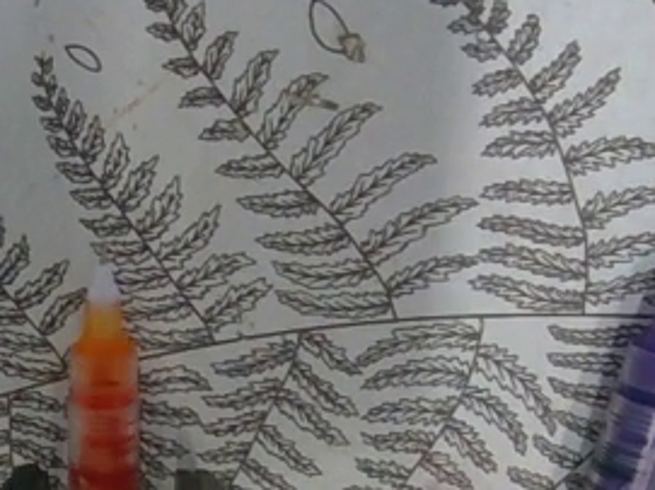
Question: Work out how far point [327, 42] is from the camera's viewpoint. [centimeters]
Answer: 14.0 cm from the camera.

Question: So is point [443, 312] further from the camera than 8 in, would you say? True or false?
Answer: false

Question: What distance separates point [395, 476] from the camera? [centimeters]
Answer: Looks like 15.1 cm.

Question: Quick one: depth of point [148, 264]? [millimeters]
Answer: Point [148, 264] sits about 143 mm away.

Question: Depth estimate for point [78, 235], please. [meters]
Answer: Close to 0.141 m.

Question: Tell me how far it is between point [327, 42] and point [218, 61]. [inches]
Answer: I'd say 0.6 in.

